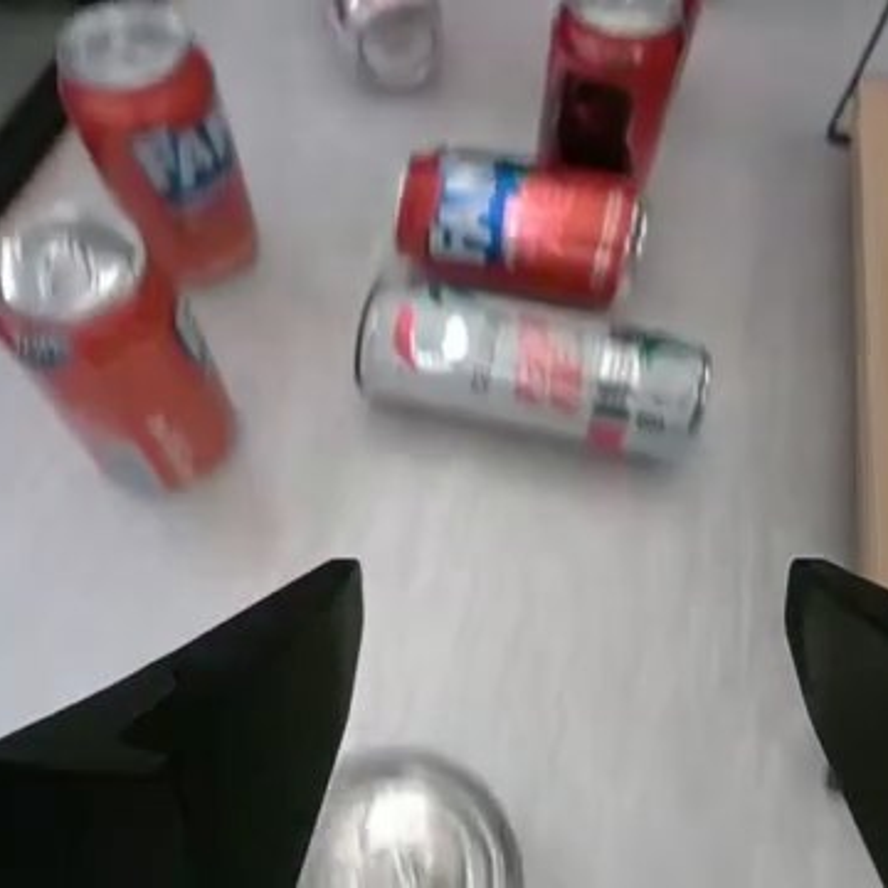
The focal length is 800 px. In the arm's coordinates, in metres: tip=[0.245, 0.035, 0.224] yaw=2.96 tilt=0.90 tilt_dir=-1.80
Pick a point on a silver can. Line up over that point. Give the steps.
Silver can: at (415, 827)
Going straight down, the gripper lands at: (486, 819)
Error right in the picture ≈ -0.023 m
Error up in the picture ≈ -0.017 m
Picture right, in the arm's axes = (cos(yaw), sin(yaw)) = (cos(2.96), sin(2.96)) = (-0.984, 0.181)
Picture up, in the arm's axes = (-sin(yaw), cos(yaw)) = (-0.181, -0.984)
Move = error right × picture right + error up × picture up = -0.023 × (-0.984, 0.181) + (-0.017) × (-0.181, -0.984) = (0.026, 0.013) m
Goal = tip + move = (0.245, 0.035) + (0.026, 0.013) = (0.271, 0.048) m
Distance to move = √(0.026² + 0.013²) = 0.029 m
Lined up to begin with (within 0.02 m)? 0.029 ≥ 0.02, so no
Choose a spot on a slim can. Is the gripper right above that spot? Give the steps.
Slim can: at (134, 70)
Going straight down, the gripper lands at: (486, 819)
Error right in the picture ≈ -0.156 m
Error up in the picture ≈ 0.266 m
Picture right, in the arm's axes = (cos(yaw), sin(yaw)) = (cos(2.96), sin(2.96)) = (-0.984, 0.181)
Picture up, in the arm's axes = (-sin(yaw), cos(yaw)) = (-0.181, -0.984)
Move = error right × picture right + error up × picture up = -0.156 × (-0.984, 0.181) + 0.266 × (-0.181, -0.984) = (0.105, -0.290) m
Goal = tip + move = (0.245, 0.035) + (0.105, -0.290) = (0.350, -0.255) m
Distance to move = √(0.105² + (-0.290)²) = 0.308 m
Lined up (within 0.02 m)? 0.308 ≥ 0.02, so no
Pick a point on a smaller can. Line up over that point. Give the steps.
Smaller can: at (519, 230)
Going straight down, the gripper lands at: (486, 819)
Error right in the picture ≈ 0.010 m
Error up in the picture ≈ 0.252 m
Picture right, in the arm's axes = (cos(yaw), sin(yaw)) = (cos(2.96), sin(2.96)) = (-0.984, 0.181)
Picture up, in the arm's axes = (-sin(yaw), cos(yaw)) = (-0.181, -0.984)
Move = error right × picture right + error up × picture up = 0.010 × (-0.984, 0.181) + 0.252 × (-0.181, -0.984) = (-0.055, -0.246) m
Goal = tip + move = (0.245, 0.035) + (-0.055, -0.246) = (0.190, -0.211) m
Distance to move = √((-0.055)² + (-0.246)²) = 0.252 m
Lined up to begin with (within 0.02 m)? 0.252 ≥ 0.02, so no
